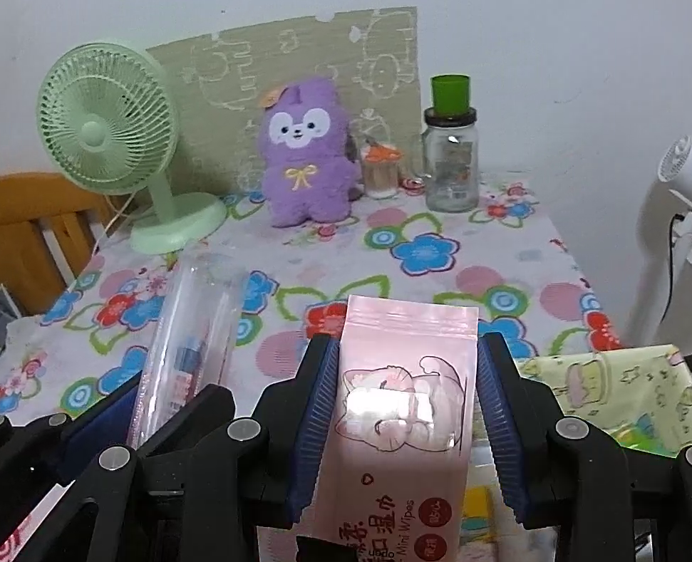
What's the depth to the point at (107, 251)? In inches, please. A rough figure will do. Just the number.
26
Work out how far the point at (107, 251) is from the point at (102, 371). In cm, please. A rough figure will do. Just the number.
29
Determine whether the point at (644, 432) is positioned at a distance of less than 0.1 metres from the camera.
No.
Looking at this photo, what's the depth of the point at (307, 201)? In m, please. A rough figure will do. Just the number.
0.61
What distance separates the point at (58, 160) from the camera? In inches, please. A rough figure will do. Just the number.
20
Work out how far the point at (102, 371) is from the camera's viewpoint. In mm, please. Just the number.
433
